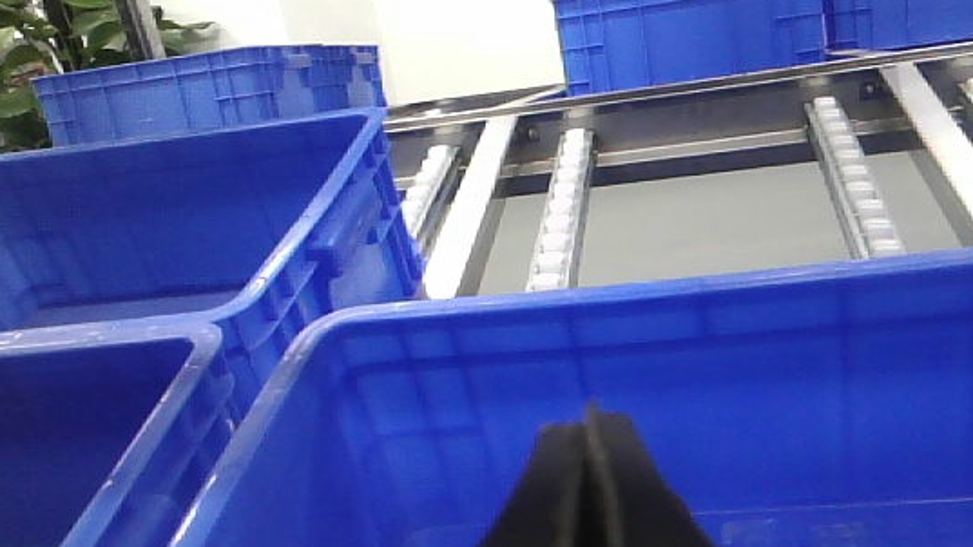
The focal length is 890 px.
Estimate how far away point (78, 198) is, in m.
0.851
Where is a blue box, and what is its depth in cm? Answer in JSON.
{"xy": [267, 82], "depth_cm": 155.7}
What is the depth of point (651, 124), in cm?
113.7
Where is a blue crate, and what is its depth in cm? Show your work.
Location: (752, 19)
Edges: (563, 50), (820, 9)
Span in pixels = √((820 - 563)² + (50 - 9)²) = 260 px
Real span ≈ 42.2 cm
Depth = focal length × real span / span in pixels = 890 × 42.2 / 260 = 144.5 cm
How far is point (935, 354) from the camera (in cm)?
46.1
